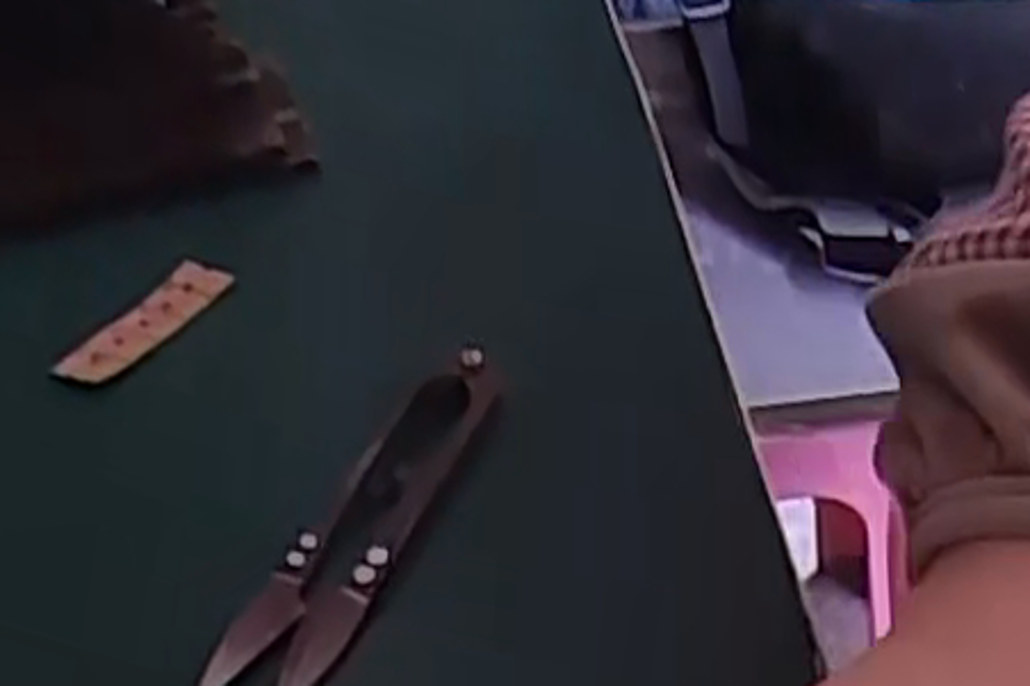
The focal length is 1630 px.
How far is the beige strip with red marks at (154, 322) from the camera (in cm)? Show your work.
Edges: (73, 383), (216, 267)
Real size ≈ 4.5 cm
Apparent size = √((216 − 73)² + (383 − 267)²) = 184 px
Depth = focal length × real size ÷ apparent size = 1630 × 4.5 ÷ 184 = 39.9 cm
